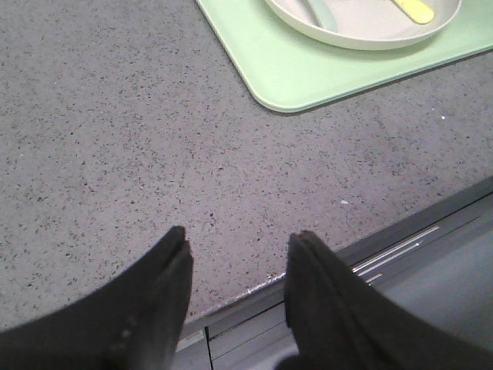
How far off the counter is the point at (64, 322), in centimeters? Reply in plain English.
Its height is 18.4 centimetres.
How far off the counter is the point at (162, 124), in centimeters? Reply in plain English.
It's 0.0 centimetres up.
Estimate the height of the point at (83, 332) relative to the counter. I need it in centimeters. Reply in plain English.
Its height is 18.6 centimetres.
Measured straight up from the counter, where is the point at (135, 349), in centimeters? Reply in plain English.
It's 18.0 centimetres up.
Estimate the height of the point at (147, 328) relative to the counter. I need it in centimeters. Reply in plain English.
Its height is 17.6 centimetres.
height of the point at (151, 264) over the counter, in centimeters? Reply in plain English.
It's 16.7 centimetres up.
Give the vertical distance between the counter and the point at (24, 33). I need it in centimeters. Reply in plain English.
Its height is 0.0 centimetres.
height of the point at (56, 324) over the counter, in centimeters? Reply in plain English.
It's 18.4 centimetres up.
